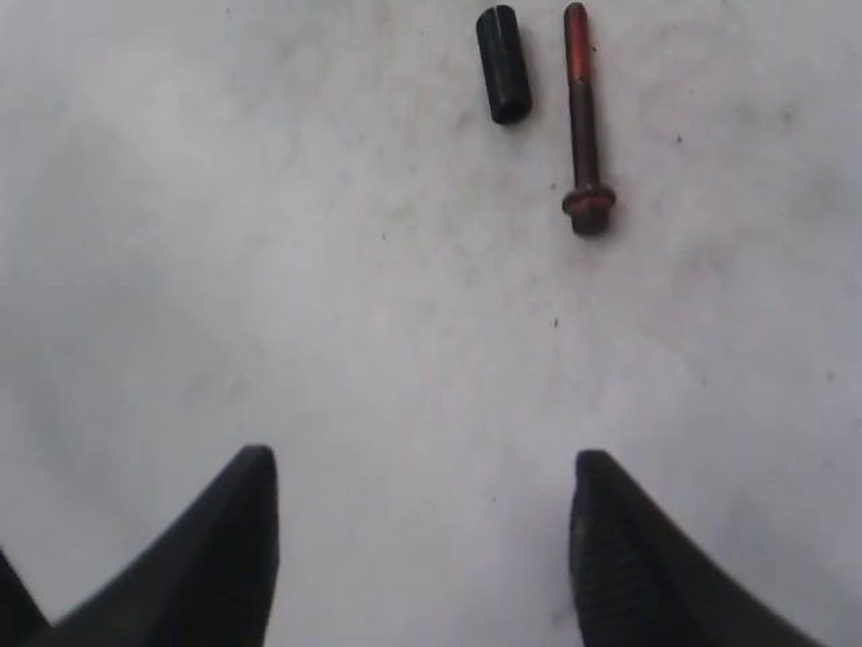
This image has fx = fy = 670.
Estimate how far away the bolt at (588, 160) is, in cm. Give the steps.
Actual span ~ 6.6 cm
Edges: (588, 235), (590, 46)
Apparent span = sqrt((590 - 588)**2 + (235 - 46)**2) = 189 px
Distance from the camera = focal length * actual span / apparent span = 670 * 6.6 / 189 = 23.4 cm
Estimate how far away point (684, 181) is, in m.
0.22
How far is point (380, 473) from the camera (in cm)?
23.4
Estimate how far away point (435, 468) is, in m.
0.23
